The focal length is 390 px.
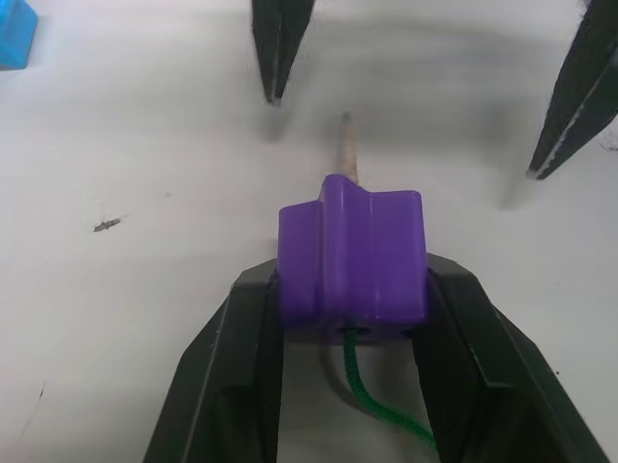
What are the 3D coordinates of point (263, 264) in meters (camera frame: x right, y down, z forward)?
(-0.010, 0.008, 0.089)

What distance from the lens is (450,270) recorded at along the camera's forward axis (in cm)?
7.8

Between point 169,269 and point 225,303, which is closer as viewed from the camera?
point 225,303

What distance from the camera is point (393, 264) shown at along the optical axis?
0.077 metres

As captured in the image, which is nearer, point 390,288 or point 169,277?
point 390,288

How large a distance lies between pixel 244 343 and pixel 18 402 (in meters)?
0.068

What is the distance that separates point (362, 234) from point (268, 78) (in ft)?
0.192

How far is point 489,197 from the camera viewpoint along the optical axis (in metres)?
0.114

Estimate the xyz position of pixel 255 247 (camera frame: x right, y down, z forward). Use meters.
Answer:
(-0.015, 0.004, 0.108)

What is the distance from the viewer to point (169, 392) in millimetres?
61

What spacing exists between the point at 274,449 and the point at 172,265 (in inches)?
2.24

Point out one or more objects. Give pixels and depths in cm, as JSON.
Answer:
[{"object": "purple block", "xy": [351, 263], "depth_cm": 7.4}]

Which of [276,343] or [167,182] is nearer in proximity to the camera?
[276,343]

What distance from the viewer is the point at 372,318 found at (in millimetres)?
73

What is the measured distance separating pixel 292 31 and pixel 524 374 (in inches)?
3.83

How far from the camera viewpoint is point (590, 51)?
0.090 metres

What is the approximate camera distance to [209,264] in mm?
106

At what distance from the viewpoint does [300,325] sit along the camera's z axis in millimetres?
79
